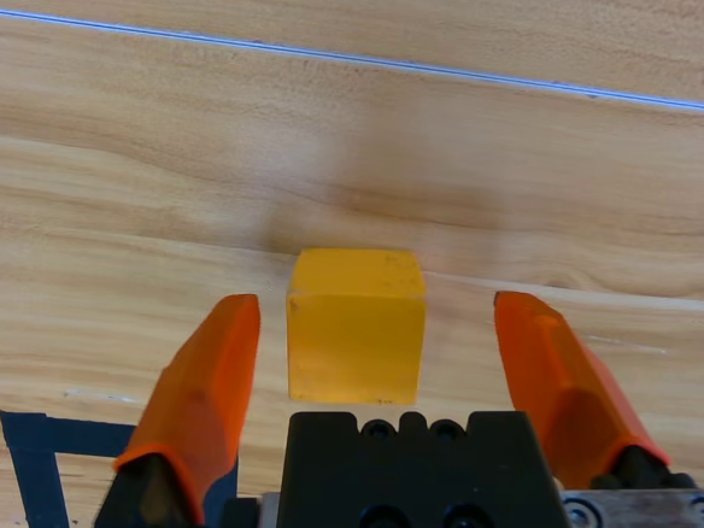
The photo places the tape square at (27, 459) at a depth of 21.0 centimetres.
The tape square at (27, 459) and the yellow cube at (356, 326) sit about 18.3 centimetres from each other.
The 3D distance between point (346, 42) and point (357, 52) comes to 0.4 centimetres.
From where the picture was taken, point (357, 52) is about 14.5 centimetres away.
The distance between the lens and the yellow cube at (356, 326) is 13.1 centimetres.
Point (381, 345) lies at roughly 13.3 centimetres from the camera.
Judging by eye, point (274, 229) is 16.7 centimetres from the camera.
